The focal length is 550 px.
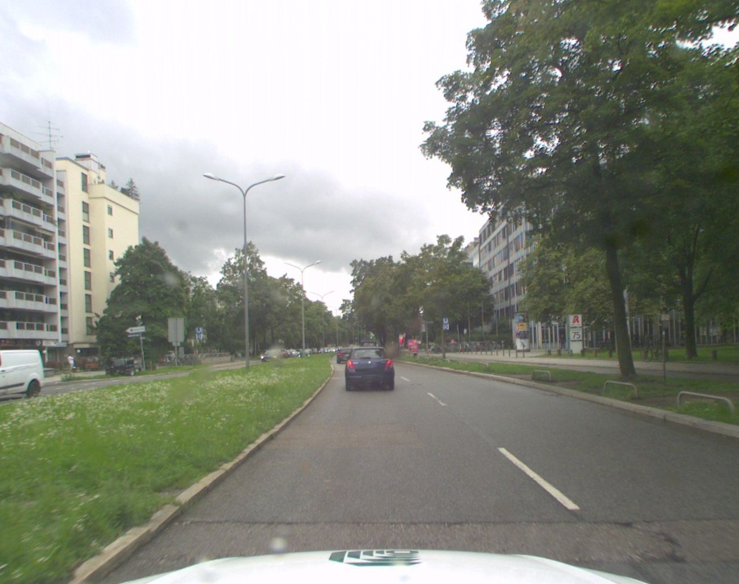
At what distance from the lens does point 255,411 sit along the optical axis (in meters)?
10.1

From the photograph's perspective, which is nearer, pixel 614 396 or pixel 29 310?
pixel 614 396

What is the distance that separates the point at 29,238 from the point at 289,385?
4777 cm

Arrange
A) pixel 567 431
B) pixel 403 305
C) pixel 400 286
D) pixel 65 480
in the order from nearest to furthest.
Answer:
pixel 65 480 < pixel 567 431 < pixel 403 305 < pixel 400 286

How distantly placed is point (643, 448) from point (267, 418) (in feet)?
20.3

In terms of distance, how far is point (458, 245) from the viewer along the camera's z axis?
40106mm

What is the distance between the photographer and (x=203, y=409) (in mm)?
11063

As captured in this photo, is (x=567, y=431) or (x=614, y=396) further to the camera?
(x=614, y=396)

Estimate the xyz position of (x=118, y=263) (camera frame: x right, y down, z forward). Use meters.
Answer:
(-29.76, -3.15, 65.00)

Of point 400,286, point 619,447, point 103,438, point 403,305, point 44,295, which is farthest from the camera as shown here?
point 44,295

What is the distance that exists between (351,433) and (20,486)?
517 cm

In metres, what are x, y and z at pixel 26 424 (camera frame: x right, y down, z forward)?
(-6.02, 2.29, 9.37)

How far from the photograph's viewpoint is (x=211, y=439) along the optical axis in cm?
748

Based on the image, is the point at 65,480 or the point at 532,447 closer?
the point at 65,480

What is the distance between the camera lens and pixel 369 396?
1618cm

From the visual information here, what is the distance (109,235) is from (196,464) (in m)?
72.0

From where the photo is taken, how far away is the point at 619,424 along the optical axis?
9742 mm

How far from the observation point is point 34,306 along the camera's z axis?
5302 centimetres

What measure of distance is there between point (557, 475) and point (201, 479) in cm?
399

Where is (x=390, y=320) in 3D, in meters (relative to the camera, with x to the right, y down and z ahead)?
(2.11, 3.07, 58.07)

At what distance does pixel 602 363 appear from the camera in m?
25.9

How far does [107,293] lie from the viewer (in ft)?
225

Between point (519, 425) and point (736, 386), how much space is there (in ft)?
23.9
